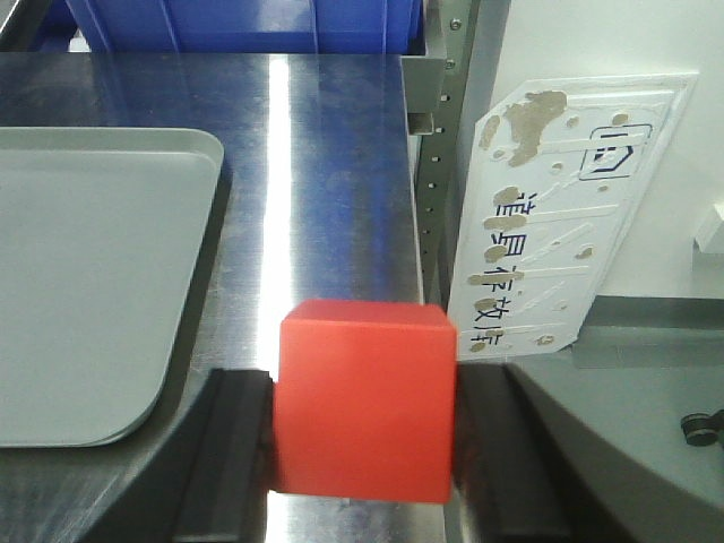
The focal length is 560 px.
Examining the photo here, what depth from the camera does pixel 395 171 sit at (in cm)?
41.7

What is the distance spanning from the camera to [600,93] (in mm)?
798

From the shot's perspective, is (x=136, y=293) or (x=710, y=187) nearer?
(x=136, y=293)

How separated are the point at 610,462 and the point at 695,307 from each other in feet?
4.279

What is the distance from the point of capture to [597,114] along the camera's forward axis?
818 mm

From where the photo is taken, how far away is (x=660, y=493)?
7.1 cm

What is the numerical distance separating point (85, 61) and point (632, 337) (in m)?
1.189

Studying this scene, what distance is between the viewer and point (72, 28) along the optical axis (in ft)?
2.044

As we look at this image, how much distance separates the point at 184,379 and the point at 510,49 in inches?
25.09

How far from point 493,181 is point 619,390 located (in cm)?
59.7

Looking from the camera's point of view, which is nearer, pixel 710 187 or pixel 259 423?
pixel 259 423

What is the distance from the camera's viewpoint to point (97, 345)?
314mm

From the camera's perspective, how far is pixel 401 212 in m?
0.387

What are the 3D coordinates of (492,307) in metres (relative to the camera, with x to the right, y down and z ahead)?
(0.260, 0.109, 1.098)

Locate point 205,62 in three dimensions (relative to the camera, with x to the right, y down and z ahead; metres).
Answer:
(-0.143, -0.175, 0.522)

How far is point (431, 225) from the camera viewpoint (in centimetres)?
88.8

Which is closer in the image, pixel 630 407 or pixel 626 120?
pixel 626 120

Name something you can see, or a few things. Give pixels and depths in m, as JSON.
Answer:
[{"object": "red block", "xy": [364, 396], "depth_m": 0.104}, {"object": "white stained placard", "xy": [566, 216], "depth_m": 0.948}]
